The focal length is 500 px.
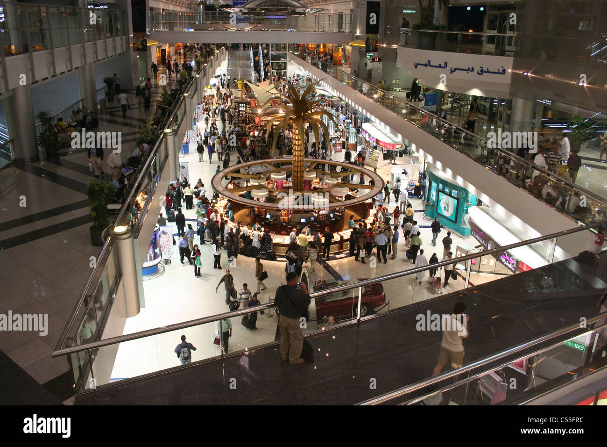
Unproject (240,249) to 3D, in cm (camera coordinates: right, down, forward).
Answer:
(-218, 92, 1752)

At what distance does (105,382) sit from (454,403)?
382 centimetres

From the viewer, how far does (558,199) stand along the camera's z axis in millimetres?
10531

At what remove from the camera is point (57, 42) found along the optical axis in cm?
1518

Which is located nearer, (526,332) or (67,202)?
(526,332)

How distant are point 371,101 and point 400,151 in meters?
7.04

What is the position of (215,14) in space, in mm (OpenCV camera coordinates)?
(-6839, -16323, 39344)

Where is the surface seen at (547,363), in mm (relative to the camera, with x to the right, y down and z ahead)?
(2370, 1351, 4883)

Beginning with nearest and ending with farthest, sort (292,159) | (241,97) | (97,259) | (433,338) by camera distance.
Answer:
(433,338) < (97,259) < (292,159) < (241,97)

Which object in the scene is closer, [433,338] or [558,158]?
[433,338]

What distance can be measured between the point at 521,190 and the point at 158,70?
32.6 m

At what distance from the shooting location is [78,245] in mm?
10164

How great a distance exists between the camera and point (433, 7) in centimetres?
2483

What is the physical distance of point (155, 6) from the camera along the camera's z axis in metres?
42.7

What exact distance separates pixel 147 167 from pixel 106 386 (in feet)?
24.3

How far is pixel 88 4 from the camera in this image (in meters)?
28.3

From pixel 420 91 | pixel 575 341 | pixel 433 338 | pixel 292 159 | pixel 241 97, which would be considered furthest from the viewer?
pixel 241 97

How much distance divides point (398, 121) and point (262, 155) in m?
10.2

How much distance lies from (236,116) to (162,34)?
8.02m

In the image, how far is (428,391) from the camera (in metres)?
5.06

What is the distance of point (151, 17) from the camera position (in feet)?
115

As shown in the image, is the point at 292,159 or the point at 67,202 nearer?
the point at 67,202

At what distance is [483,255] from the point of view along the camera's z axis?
7125 millimetres
